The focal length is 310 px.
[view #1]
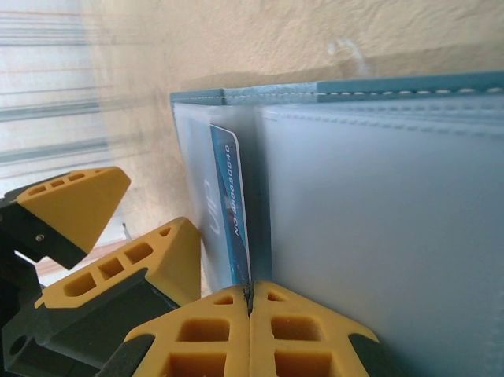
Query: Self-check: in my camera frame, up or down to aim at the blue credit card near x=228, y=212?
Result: Up.
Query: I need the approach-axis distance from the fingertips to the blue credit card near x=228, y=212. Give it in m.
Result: 0.025 meters.
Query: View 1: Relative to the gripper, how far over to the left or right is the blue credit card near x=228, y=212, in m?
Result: 0.008 meters left.
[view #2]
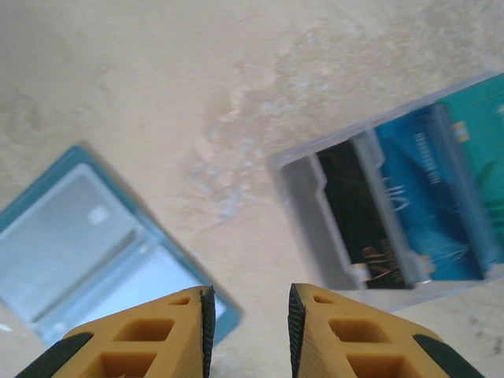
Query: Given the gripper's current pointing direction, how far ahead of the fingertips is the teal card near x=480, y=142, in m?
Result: 0.085 meters.
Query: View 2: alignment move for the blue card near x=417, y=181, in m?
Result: 0.088 meters right, then 0.001 meters up.
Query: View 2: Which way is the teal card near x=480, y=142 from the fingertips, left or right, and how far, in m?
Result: 0.117 meters right.
